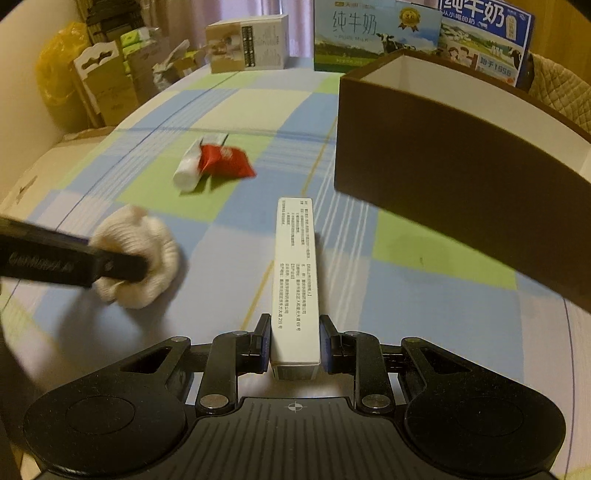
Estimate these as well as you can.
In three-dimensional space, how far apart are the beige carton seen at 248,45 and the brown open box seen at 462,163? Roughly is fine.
56 centimetres.
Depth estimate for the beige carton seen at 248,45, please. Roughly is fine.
48 centimetres.
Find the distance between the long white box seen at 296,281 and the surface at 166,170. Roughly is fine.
26 centimetres.
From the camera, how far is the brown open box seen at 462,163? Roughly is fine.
17 centimetres.
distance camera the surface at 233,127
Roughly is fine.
36 centimetres.
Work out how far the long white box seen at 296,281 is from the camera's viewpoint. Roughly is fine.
14 centimetres.
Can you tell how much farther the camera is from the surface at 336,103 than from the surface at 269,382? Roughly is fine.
25 centimetres.
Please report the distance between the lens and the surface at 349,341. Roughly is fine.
10 centimetres.
